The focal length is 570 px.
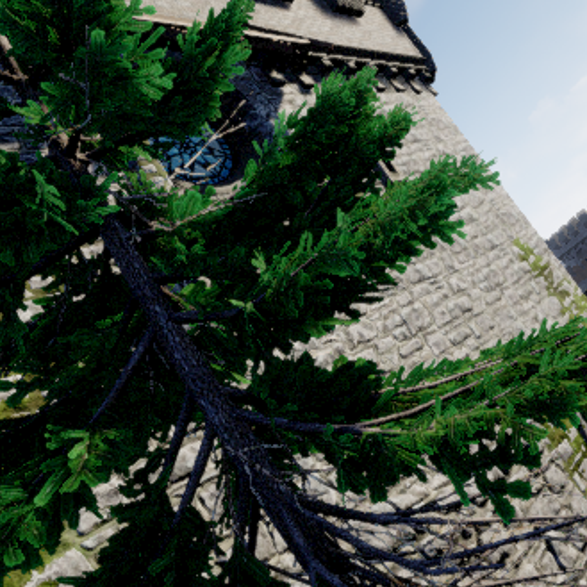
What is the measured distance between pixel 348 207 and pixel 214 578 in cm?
225

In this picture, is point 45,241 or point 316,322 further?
point 45,241

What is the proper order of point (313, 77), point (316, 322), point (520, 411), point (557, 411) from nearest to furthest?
1. point (557, 411)
2. point (520, 411)
3. point (316, 322)
4. point (313, 77)

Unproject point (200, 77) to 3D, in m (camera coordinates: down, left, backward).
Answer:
(-1.73, 0.72, -4.53)

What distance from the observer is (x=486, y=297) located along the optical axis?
12.9 metres

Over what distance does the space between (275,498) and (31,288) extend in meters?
5.14

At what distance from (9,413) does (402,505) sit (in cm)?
508

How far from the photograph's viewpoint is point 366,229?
273 cm

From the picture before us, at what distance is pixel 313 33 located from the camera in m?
14.3

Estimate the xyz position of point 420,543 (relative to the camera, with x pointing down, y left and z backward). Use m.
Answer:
(3.25, -1.77, -8.12)

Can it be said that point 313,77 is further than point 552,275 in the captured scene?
No

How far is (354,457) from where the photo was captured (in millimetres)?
3596

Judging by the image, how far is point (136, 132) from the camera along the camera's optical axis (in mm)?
4618

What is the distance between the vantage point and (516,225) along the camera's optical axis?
51.4ft

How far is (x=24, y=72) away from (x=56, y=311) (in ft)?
6.15

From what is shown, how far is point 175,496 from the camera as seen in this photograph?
744 centimetres

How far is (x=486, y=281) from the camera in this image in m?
13.3

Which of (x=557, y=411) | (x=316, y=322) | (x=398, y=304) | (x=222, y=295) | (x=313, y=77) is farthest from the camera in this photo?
(x=313, y=77)

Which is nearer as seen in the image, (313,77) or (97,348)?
(97,348)

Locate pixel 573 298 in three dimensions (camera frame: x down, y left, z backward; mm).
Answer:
(181, -7888, -15170)

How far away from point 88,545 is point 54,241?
3886 millimetres

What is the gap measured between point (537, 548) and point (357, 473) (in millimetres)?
7333

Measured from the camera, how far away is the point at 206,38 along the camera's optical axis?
451cm
